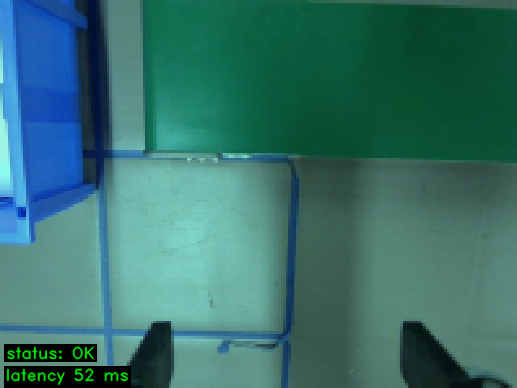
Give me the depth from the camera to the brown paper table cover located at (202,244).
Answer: Judging by eye, the brown paper table cover located at (202,244) is 47.8 centimeters from the camera.
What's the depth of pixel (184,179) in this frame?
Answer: Pixel (184,179) is at a depth of 46.3 centimeters.
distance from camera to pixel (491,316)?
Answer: The image puts pixel (491,316) at a depth of 50.0 centimeters.
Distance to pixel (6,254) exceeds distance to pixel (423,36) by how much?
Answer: Measured from the camera, pixel (6,254) sits behind pixel (423,36) by 11.2 centimeters.
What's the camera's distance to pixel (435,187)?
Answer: Seen from the camera, pixel (435,187) lies at a depth of 46.6 centimeters.
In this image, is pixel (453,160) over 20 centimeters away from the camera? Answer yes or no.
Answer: Yes
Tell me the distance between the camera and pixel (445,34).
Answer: The z-distance from the camera to pixel (445,34) is 36.8 centimeters.
